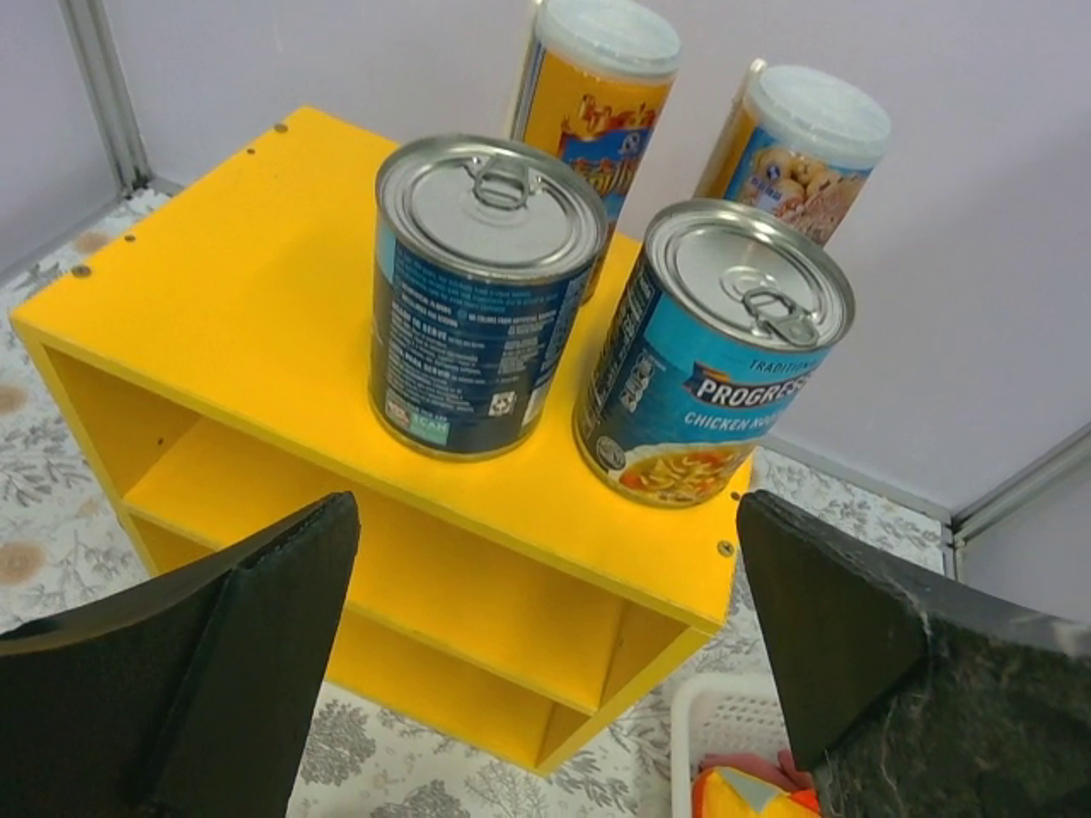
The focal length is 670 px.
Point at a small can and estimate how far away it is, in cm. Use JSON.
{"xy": [737, 305], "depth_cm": 24.8}
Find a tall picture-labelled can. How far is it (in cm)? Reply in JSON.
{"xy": [600, 69], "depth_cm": 27.4}
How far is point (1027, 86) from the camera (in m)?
0.522
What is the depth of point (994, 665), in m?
0.062
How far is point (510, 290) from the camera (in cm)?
22.6
